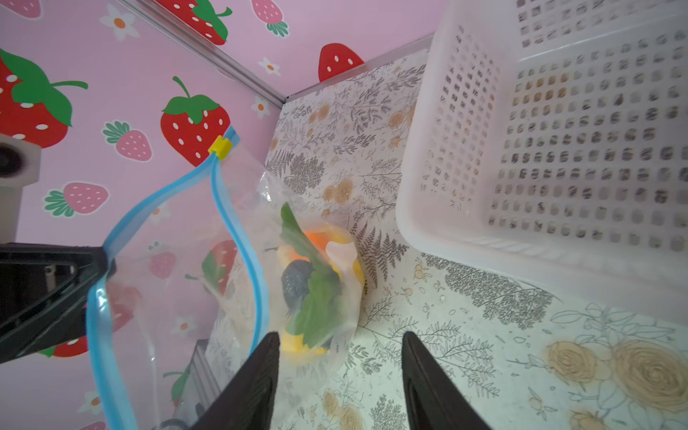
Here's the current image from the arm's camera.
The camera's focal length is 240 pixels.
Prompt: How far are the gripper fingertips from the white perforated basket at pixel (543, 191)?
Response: around 24.8 cm

